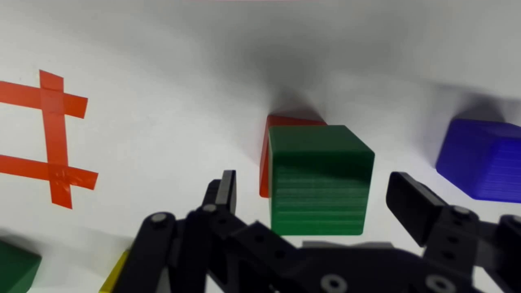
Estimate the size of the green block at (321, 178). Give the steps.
Physical size ~ 6.4 cm
Edges: (321, 125), (321, 235)
Size in pixels = 235 - 125 = 110 px
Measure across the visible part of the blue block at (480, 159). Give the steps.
Physical size ~ 6.2 cm
Edges: (477, 199), (483, 121)
Size in pixels = sqrt((483 - 477)**2 + (199 - 121)**2) = 78 px
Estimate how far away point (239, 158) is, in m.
0.245
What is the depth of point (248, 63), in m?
0.217
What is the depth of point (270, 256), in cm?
8.3
